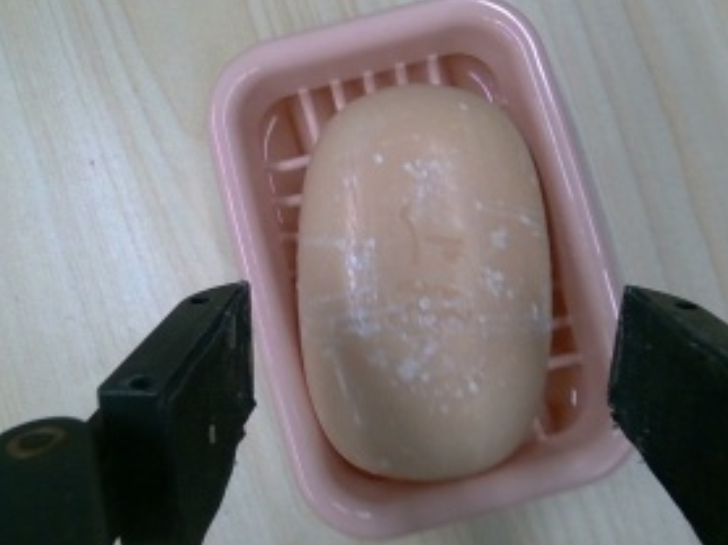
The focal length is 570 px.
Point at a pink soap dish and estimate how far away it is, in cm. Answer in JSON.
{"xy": [456, 40], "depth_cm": 13.8}
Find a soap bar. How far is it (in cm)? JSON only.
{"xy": [425, 244], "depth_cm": 11.9}
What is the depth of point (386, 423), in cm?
11.9
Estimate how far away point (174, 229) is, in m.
0.166
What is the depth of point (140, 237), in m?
0.166
